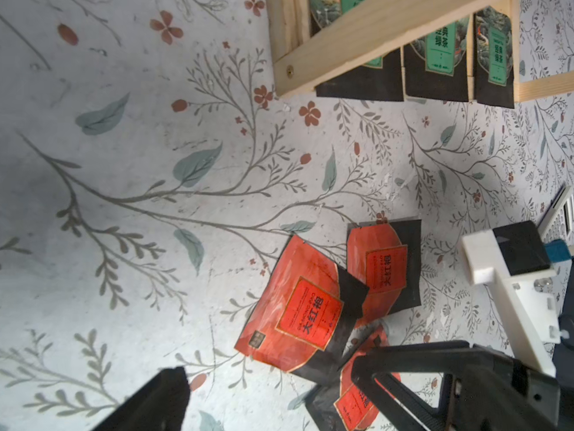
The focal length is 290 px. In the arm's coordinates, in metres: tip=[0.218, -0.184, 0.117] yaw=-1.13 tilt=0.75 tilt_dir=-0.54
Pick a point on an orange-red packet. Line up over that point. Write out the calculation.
Orange-red packet: pixel (305, 315)
Spot straight below the gripper: (217, 294)
Gap right in the picture ≈ 0.061 m
Gap up in the picture ≈ -0.027 m
Picture right, in the arm's axes = (cos(yaw), sin(yaw)) = (cos(-1.13), sin(-1.13)) = (0.427, -0.904)
Picture up, in the arm's axes = (-sin(yaw), cos(yaw)) = (0.904, 0.427)
Move = gap right * picture right + gap up * picture up = 0.061 * (0.427, -0.904) + (-0.027) * (0.904, 0.427) = (0.002, -0.067) m
Target = tip + move = (0.218, -0.184) + (0.002, -0.067) = (0.220, -0.251) m
Distance to move = sqrt(0.002^2 + (-0.067)^2) = 0.067 m
Lined up before moving (within 0.02 m)? 0.067 >= 0.02, so no
